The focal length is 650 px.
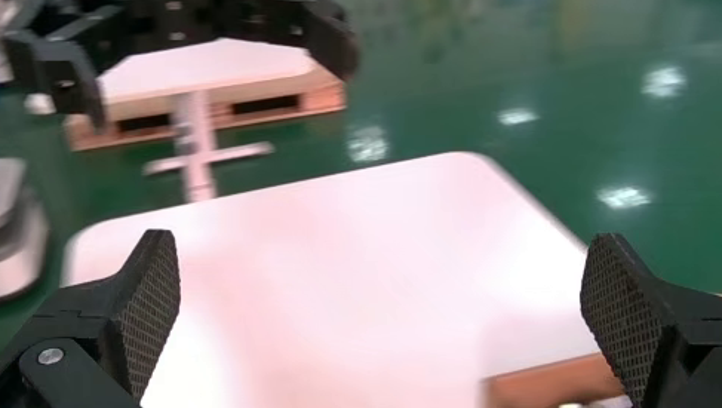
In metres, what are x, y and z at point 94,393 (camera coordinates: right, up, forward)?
(-0.037, -0.026, 0.088)

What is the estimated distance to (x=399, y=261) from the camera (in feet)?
2.44

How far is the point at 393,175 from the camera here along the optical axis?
3.020 ft

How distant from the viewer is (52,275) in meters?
2.03

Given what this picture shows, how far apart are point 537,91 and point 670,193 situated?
935 millimetres

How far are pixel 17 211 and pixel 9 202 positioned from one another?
5.0 cm

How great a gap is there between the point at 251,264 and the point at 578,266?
37.5 centimetres

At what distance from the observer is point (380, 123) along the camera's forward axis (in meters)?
2.84

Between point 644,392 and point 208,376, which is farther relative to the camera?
point 208,376

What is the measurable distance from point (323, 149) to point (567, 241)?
6.338 feet

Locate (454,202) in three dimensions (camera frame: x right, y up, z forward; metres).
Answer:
(0.123, 0.002, 0.860)

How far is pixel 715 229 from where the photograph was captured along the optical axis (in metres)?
2.05

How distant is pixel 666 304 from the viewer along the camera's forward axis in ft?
0.39

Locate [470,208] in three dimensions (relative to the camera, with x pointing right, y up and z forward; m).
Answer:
(0.143, -0.006, 0.852)

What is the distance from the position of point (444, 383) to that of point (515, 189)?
38.5 cm

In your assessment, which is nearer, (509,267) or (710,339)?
(710,339)

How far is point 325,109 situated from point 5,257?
1.57m

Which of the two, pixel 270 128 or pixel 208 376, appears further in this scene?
pixel 270 128

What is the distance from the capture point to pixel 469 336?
2.113 feet

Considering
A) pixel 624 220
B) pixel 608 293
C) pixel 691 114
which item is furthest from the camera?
pixel 691 114

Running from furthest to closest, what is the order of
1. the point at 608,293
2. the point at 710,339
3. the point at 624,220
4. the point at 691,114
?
1. the point at 691,114
2. the point at 624,220
3. the point at 608,293
4. the point at 710,339

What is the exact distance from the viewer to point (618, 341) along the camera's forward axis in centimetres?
13.2

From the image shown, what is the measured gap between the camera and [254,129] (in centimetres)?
284.4
